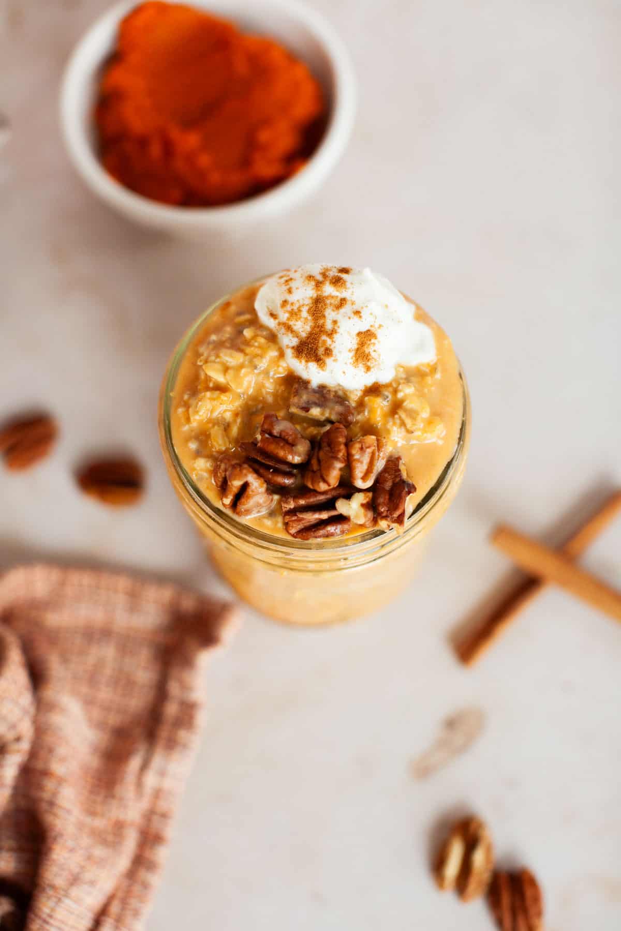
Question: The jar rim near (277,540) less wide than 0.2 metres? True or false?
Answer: true

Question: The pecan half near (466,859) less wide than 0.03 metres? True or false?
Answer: true

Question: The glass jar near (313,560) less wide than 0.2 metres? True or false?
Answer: true

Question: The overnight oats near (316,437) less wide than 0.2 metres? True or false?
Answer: true

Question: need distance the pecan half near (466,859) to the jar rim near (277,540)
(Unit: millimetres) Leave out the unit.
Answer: 155

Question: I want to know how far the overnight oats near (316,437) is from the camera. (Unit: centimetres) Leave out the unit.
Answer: 33.5

